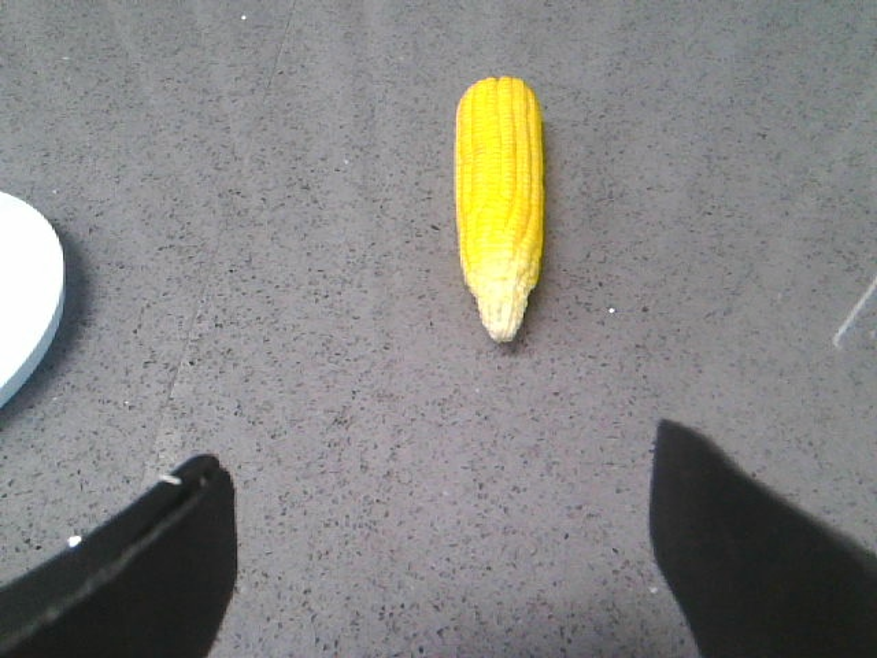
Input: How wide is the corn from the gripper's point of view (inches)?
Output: Maybe 1.8 in.
